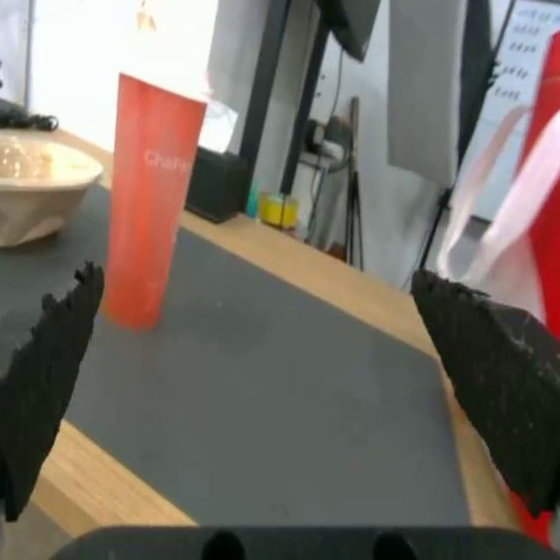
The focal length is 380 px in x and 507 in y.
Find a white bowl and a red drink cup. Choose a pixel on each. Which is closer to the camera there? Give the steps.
White bowl: pixel (8, 191), depth ≈ 37.9 cm
Red drink cup: pixel (159, 121), depth ≈ 30.1 cm
Comparison: 30.1 < 37.9
Answer: red drink cup
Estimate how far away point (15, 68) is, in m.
1.025
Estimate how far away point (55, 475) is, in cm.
23.1
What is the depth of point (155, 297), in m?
0.368
